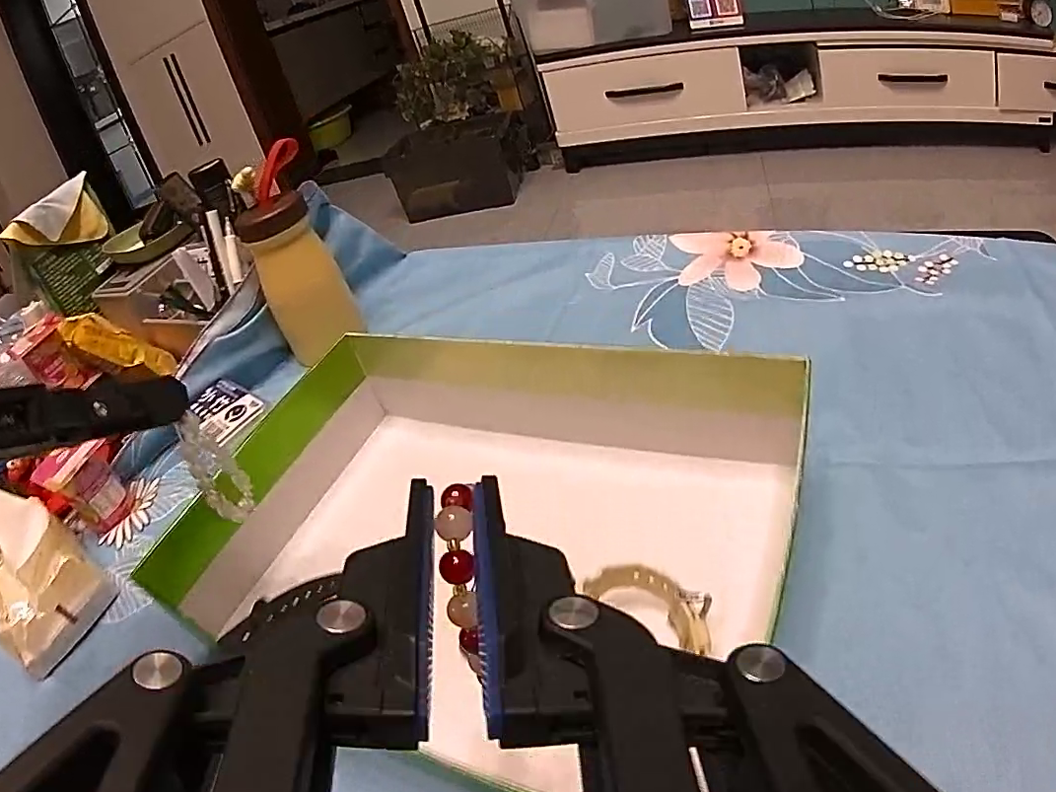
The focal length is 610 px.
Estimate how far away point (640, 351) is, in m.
0.28
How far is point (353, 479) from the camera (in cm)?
37.7
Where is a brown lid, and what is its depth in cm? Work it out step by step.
Position in the image: (271, 218)
Edge pixels: (236, 233), (305, 202)
Span in pixels = √((305 − 236)² + (233 − 202)²) = 76 px
True span ≈ 6.0 cm
Distance = focal length × true span ÷ span in pixels = 610 × 6.0 ÷ 76 = 48.2 cm
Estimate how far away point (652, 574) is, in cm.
23.6
